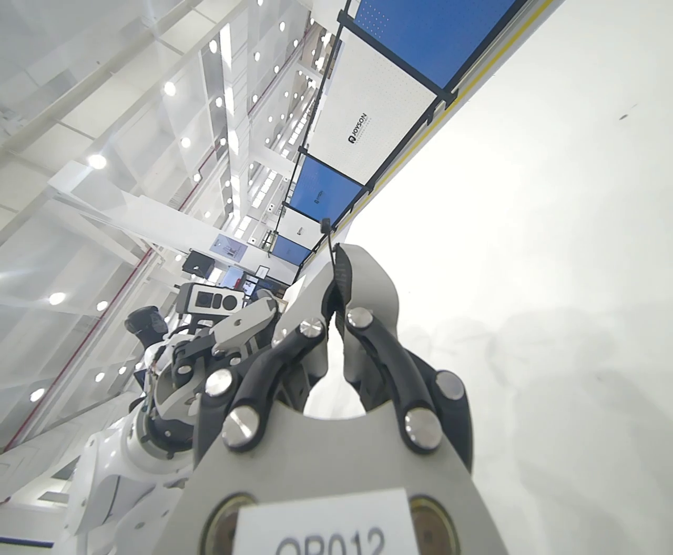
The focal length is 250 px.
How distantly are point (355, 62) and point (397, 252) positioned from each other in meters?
2.349

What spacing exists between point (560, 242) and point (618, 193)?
0.115 feet

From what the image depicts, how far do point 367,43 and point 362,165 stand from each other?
3.804 ft

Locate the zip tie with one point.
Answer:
(330, 252)

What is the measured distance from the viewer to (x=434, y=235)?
0.281m

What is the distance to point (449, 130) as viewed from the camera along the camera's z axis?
368 mm

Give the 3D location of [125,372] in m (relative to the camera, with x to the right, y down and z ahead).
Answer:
(-5.148, 2.596, 5.506)

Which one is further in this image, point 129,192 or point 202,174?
point 202,174

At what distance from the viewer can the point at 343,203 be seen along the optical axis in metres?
3.575

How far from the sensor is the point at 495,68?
5.003ft

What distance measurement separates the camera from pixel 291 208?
404.4cm

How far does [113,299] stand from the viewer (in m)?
4.996

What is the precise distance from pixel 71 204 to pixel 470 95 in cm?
521.1

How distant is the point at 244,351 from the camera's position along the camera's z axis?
0.176 meters

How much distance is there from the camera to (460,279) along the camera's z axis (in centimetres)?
21.2

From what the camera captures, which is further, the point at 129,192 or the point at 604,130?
the point at 129,192

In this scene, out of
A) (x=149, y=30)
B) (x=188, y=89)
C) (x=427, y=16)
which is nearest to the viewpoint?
(x=427, y=16)

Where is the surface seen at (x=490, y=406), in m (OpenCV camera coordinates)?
(0.091, 0.087, 0.144)
